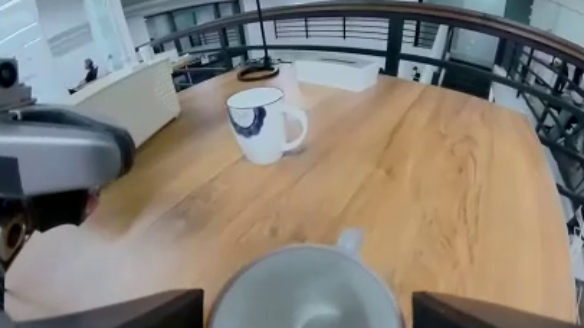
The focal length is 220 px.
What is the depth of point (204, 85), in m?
0.67
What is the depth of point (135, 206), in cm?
26.7
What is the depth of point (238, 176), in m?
0.29
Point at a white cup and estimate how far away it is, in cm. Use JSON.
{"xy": [258, 112], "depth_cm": 24.3}
